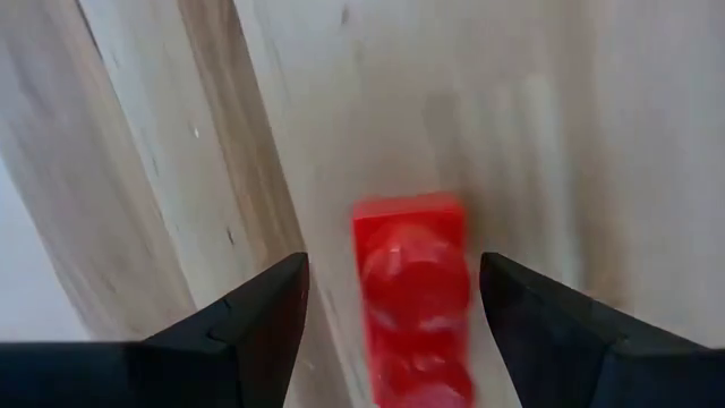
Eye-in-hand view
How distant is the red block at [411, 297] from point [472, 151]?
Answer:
Estimated: 5.2 centimeters.
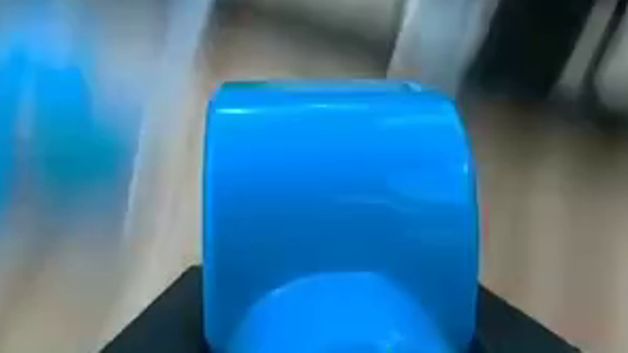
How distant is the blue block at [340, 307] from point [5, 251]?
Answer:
Estimated: 31.5 centimeters.
